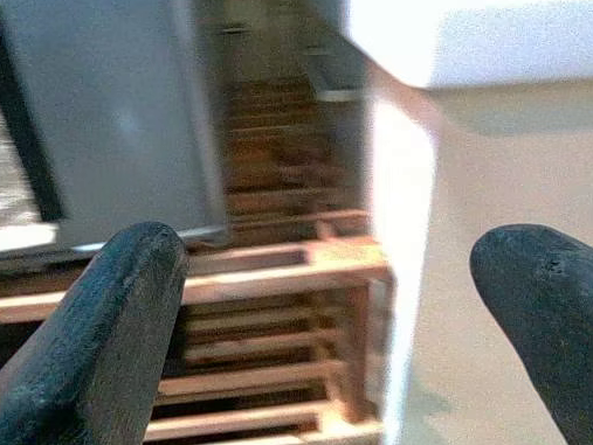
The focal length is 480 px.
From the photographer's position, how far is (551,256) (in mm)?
79

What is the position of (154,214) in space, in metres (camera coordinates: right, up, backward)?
(-0.092, 0.005, -0.308)

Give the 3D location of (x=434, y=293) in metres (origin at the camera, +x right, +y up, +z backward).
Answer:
(0.087, -0.045, -0.299)

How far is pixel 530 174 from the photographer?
24.6 cm

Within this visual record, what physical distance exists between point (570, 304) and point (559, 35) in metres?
0.17

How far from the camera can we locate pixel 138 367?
0.248 feet

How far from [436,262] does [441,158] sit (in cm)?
7.4

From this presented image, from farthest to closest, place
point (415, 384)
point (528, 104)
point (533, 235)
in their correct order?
point (415, 384), point (528, 104), point (533, 235)

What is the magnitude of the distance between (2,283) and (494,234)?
12.93 inches

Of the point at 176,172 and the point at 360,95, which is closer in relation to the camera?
the point at 176,172

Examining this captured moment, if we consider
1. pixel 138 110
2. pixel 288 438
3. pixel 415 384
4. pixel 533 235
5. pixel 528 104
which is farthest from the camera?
pixel 288 438

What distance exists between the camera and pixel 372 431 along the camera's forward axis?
396 mm

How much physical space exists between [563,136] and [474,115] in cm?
4.7

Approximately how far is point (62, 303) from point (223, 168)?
0.862 ft

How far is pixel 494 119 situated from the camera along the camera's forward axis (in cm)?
22.0

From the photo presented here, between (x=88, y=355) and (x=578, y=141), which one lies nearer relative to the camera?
(x=88, y=355)

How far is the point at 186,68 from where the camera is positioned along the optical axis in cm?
27.0

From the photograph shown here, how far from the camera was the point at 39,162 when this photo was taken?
281 mm

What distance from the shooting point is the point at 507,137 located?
22.6 centimetres

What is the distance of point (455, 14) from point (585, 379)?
16.4 cm

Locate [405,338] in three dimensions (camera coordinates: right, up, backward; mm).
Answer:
(73, -78, -320)

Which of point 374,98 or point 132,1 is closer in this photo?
point 132,1

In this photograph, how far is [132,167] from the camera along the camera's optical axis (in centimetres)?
29.0
